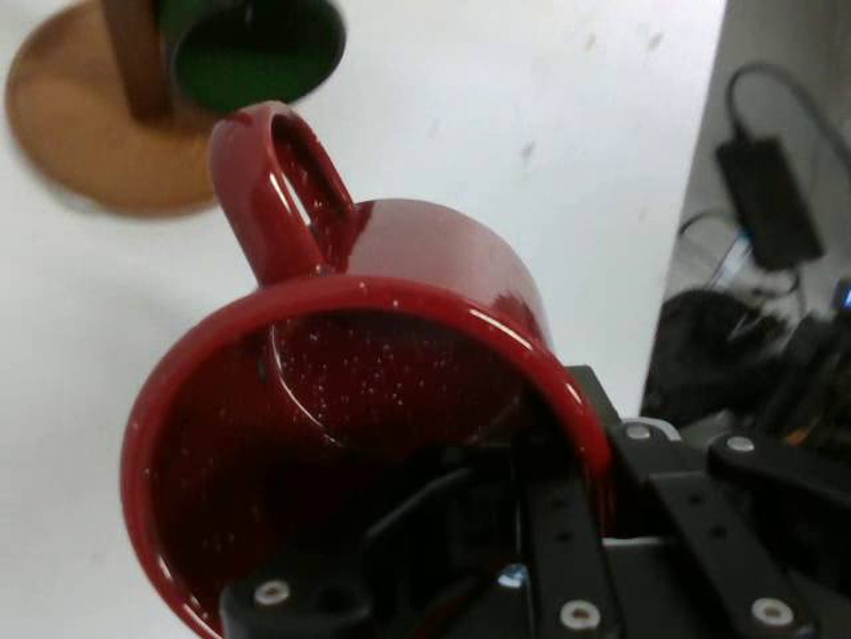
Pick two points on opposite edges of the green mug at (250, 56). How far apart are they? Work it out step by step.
Physical size ≈ 8.1 cm
Endpoints: (166, 56), (341, 56)
Size in pixels = 341 − 166 = 175 px
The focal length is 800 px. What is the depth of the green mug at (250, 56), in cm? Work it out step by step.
Depth = focal length × physical size / size in pixels = 800 × 8.1 / 175 = 37.0 cm
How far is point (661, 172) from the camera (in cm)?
48.4
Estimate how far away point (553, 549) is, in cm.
11.0
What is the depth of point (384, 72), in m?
0.471
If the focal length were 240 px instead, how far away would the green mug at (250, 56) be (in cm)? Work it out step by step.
Depth = focal length × physical size / size in pixels = 240 × 8.1 / 175 = 11.1 cm
